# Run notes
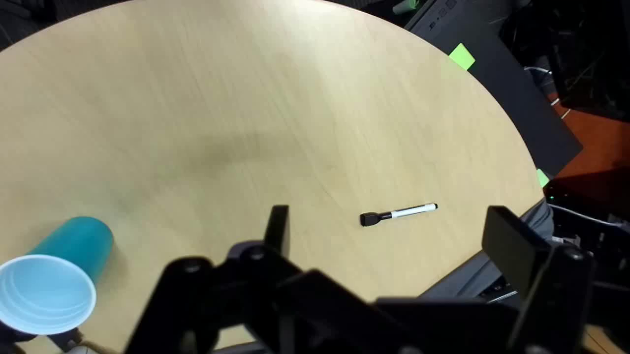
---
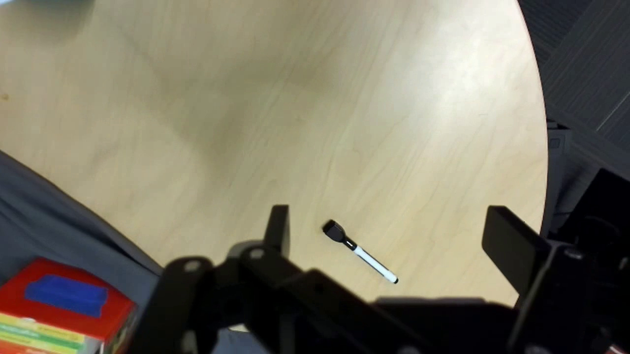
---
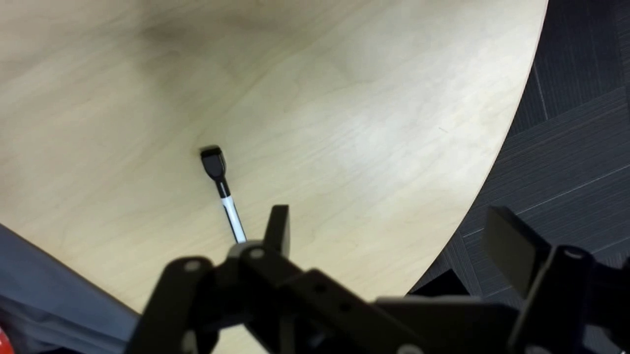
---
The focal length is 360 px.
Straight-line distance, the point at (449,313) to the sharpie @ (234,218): twenty-eight centimetres.
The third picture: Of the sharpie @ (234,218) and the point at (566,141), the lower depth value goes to the sharpie @ (234,218).
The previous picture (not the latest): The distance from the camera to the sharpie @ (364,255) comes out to forty-five centimetres.
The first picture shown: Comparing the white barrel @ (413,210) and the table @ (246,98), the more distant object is the white barrel.
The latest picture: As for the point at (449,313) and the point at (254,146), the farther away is the point at (254,146).
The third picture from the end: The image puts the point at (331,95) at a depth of forty-seven centimetres.
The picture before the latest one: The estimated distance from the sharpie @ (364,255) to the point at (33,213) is thirty-nine centimetres.
